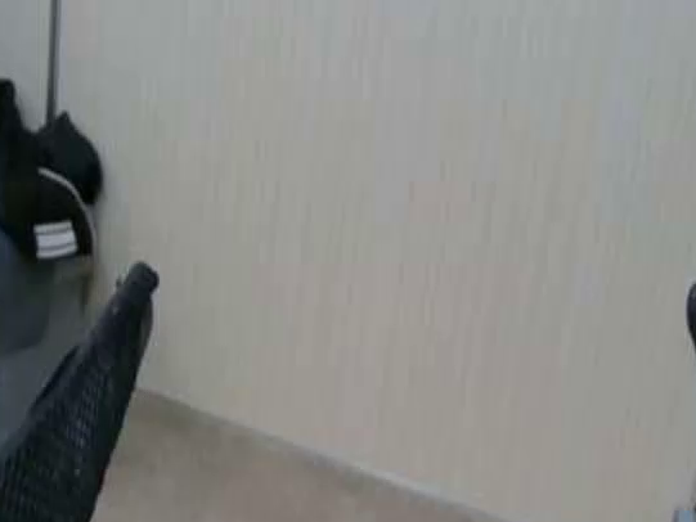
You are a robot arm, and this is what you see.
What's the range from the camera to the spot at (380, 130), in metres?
~1.144 metres
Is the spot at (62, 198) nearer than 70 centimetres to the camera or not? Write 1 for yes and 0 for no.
0
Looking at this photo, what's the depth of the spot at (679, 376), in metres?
~1.045 metres
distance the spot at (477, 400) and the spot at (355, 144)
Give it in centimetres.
~41.5 centimetres
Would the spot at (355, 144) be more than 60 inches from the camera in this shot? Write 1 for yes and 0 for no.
0
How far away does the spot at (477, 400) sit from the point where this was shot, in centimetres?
~114.6 centimetres
